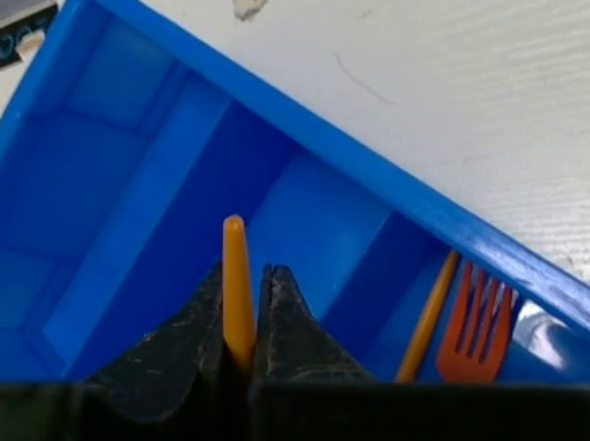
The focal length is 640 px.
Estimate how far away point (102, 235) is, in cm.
35.0
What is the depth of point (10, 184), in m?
0.295
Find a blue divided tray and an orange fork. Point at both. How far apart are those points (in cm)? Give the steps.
Blue divided tray: pixel (80, 235), depth ≈ 34.2 cm
Orange fork: pixel (471, 356), depth ≈ 23.5 cm
Gap across the image ≈ 18.3 cm
Depth gap = 34.2 − 23.5 = 10.7 cm
Total distance = √(gap across the image² + depth gap²) = √(18.3² + 10.7²) = 21.2 cm
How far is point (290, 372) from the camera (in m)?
0.083
